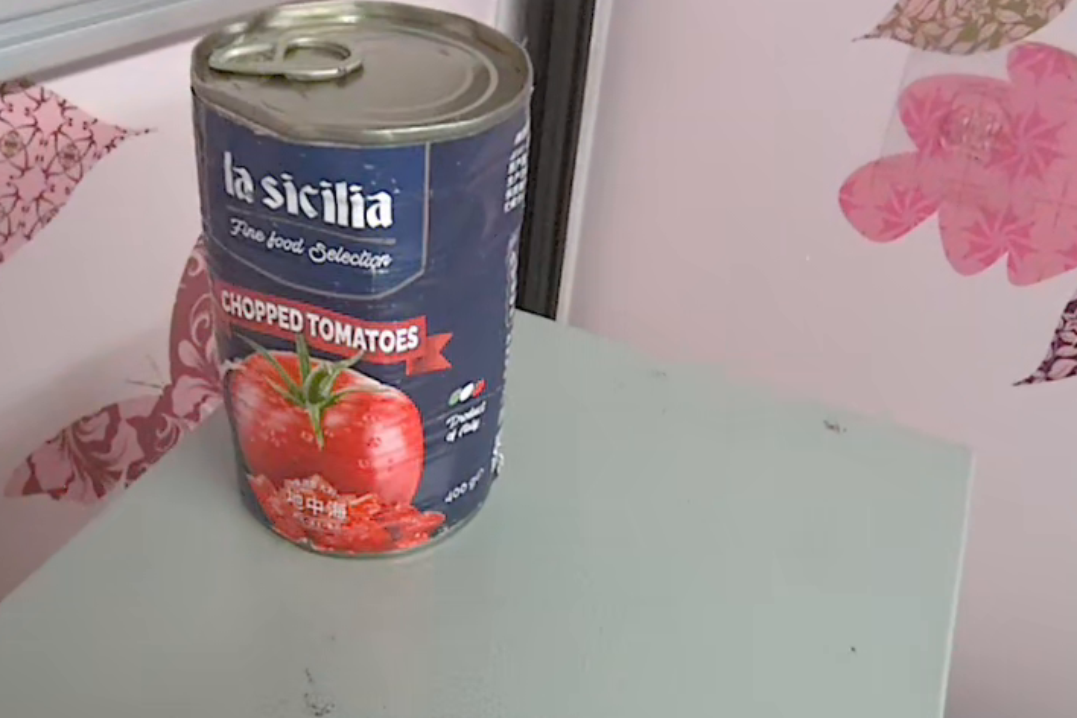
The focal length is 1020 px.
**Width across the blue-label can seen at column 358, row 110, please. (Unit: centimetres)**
6.7 cm

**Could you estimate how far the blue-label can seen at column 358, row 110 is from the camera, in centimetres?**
20.5 cm

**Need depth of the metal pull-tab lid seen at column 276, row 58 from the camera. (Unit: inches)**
8.7 in

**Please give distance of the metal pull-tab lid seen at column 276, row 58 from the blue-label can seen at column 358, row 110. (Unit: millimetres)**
30 mm

